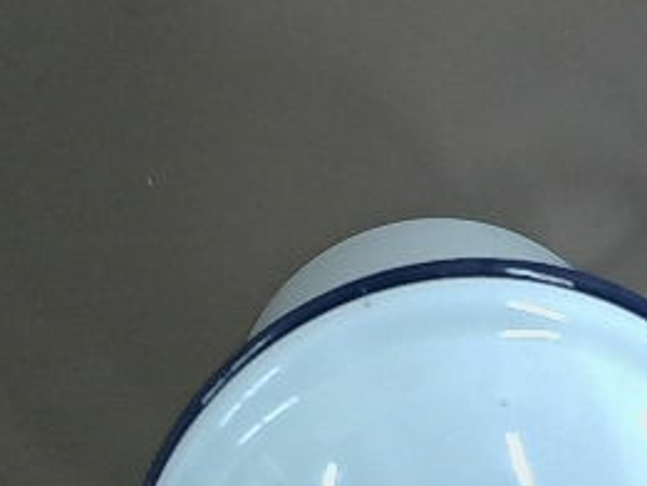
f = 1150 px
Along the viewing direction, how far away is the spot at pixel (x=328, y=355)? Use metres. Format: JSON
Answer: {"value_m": 0.163}
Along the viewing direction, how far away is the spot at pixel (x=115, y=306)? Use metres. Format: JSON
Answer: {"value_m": 0.283}
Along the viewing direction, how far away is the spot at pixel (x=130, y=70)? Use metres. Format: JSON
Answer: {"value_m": 0.274}
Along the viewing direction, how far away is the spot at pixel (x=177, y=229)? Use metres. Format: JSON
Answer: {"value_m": 0.280}
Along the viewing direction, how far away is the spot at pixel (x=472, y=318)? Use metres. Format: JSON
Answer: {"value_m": 0.160}
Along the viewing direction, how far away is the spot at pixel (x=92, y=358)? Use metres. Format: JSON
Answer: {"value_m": 0.285}
